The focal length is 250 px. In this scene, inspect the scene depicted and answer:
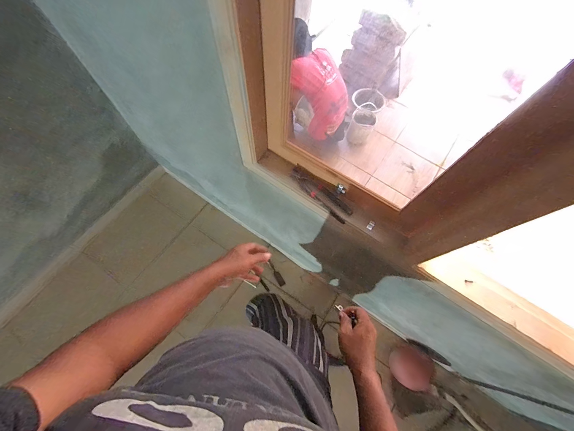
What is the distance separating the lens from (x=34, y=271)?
1348mm

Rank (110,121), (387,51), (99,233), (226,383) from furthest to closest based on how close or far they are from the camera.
(387,51), (99,233), (110,121), (226,383)

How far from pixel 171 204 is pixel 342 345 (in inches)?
56.03

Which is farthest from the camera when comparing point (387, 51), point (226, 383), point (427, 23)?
point (387, 51)

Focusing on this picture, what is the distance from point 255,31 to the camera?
464 millimetres

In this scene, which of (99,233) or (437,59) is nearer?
(99,233)

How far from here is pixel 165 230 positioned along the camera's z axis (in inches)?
62.37

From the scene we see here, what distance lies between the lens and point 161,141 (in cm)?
125.0

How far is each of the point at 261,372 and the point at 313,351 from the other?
33.0 cm

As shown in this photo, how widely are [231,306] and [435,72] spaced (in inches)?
88.52

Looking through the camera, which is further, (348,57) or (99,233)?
(348,57)

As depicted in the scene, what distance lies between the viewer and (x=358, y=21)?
205.6 cm

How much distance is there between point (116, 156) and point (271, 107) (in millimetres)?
1238

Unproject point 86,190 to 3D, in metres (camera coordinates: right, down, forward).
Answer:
(-1.107, -0.136, 1.391)

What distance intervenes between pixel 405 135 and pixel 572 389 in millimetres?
1726

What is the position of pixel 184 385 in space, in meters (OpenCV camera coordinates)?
(-0.119, 0.197, 0.292)

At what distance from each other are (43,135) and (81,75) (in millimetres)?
297

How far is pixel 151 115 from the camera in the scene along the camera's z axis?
1.086 meters

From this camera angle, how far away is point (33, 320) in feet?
4.487

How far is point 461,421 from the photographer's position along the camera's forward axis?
1.116 metres

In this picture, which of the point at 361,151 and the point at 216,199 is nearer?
the point at 216,199

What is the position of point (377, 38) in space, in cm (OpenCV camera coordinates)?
(74.1, -145.5, 206.8)

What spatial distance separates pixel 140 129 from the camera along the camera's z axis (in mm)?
1215
